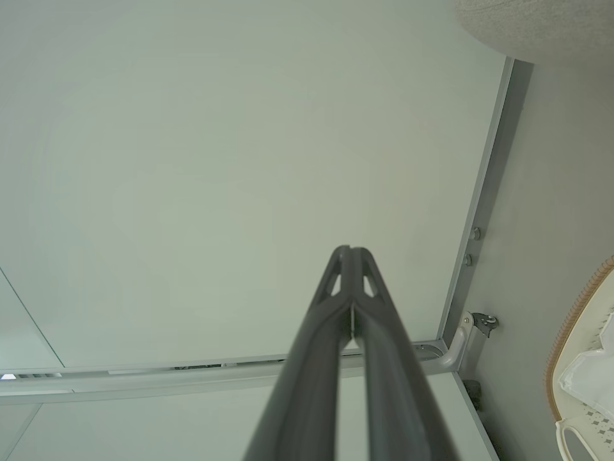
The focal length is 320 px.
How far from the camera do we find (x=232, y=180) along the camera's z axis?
27.02 inches

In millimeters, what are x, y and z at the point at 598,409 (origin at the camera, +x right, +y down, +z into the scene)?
(396, 245, 374)

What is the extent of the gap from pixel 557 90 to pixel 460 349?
64.9 centimetres

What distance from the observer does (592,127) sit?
0.461 metres

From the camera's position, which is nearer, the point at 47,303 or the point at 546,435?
the point at 546,435

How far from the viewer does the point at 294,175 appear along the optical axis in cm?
68.7

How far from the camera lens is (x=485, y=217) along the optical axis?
793 mm

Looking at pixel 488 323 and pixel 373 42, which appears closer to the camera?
pixel 373 42

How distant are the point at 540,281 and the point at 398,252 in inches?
12.65

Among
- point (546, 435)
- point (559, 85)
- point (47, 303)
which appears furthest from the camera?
point (47, 303)

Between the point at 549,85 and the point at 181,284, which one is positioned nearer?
the point at 549,85

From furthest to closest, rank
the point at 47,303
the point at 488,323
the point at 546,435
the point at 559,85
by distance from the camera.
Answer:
1. the point at 47,303
2. the point at 488,323
3. the point at 546,435
4. the point at 559,85

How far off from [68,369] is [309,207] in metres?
0.864

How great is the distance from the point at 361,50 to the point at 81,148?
563 millimetres

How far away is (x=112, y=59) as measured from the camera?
1.850 feet

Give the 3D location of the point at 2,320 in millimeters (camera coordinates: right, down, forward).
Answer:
(-763, 226, 835)

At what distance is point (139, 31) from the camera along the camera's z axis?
544 millimetres

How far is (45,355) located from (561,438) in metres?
1.175

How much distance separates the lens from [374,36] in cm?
55.9

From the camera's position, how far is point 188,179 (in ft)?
2.230

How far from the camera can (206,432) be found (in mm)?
790

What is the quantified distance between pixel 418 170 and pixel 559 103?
11.37 inches

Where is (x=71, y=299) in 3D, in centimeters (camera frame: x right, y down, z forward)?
(-57.6, 17.0, 82.1)
